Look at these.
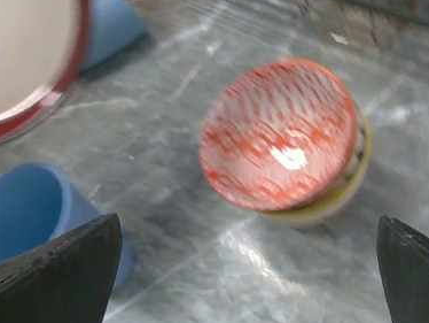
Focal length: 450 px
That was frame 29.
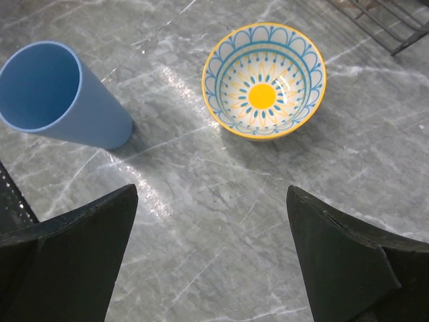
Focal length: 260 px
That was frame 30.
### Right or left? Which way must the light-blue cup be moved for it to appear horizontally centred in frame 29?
right

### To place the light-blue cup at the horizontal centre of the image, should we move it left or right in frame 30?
right

